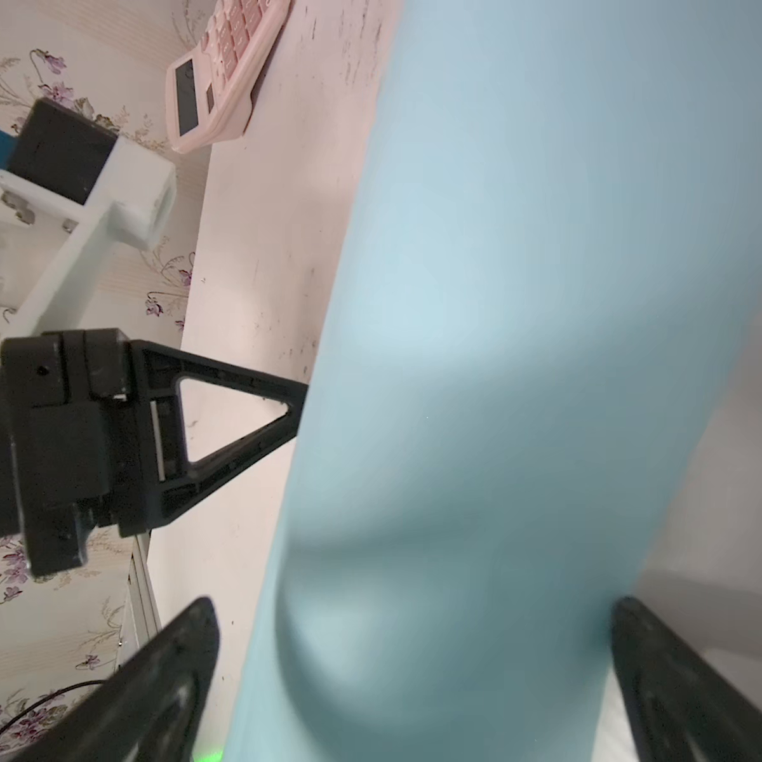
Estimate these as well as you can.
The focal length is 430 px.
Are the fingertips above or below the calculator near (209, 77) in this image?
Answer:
below
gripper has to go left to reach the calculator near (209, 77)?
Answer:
yes
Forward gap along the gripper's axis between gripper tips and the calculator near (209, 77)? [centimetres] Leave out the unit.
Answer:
34
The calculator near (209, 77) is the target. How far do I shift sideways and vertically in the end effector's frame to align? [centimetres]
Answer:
left by 16, then up by 14
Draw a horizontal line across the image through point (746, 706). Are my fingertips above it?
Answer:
yes
